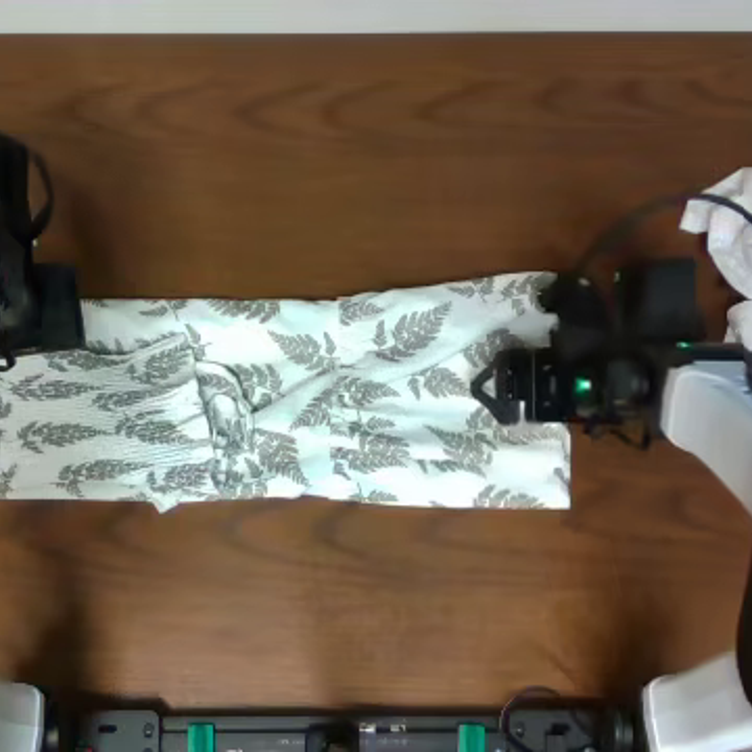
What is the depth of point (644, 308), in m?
0.739
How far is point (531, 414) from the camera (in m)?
0.823
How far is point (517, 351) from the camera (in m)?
0.838
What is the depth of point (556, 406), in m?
0.830
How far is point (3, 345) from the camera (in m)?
0.724
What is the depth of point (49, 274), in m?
0.733
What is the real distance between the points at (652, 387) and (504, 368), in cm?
18.1
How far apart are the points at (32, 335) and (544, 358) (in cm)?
42.9
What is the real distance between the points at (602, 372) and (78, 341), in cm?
43.0
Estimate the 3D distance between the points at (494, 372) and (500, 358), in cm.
3.0
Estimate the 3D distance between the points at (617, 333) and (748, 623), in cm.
31.5
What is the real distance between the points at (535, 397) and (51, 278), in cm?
41.6
